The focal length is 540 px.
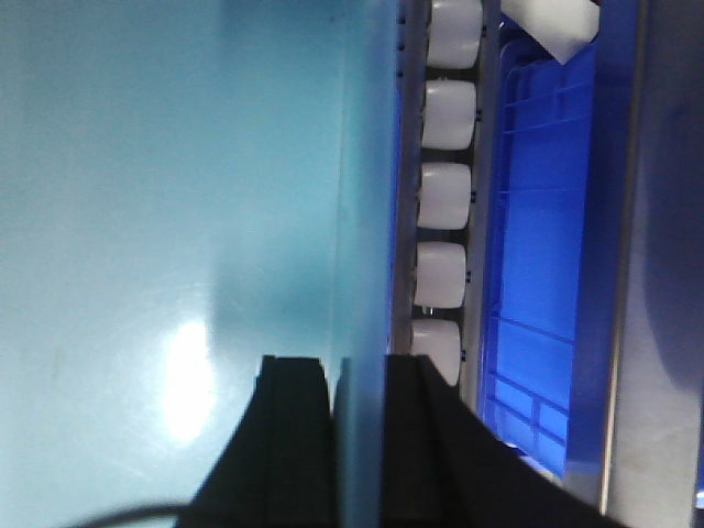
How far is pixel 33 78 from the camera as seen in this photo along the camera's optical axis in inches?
8.03

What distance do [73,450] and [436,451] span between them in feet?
0.573

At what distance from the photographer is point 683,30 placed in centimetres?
18.6

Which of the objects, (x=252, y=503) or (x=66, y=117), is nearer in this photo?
(x=252, y=503)

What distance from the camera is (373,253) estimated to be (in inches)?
3.74

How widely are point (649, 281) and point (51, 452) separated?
0.224 metres

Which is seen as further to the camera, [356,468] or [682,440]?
[682,440]

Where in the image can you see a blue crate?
(539, 275)

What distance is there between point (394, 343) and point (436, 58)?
0.133 m

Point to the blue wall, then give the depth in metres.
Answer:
[364,198], 0.097 metres

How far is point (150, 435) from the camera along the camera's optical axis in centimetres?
20.6

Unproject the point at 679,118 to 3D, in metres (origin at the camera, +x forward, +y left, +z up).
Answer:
(0.186, -0.111, 0.044)

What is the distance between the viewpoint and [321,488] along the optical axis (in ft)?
0.252

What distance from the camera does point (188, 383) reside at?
0.670 ft

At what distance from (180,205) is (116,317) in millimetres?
48

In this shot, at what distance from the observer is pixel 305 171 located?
212 millimetres

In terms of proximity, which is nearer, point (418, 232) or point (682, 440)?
point (682, 440)

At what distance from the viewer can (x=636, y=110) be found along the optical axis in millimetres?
192

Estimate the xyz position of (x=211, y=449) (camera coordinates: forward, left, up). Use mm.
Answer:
(212, 54, -79)
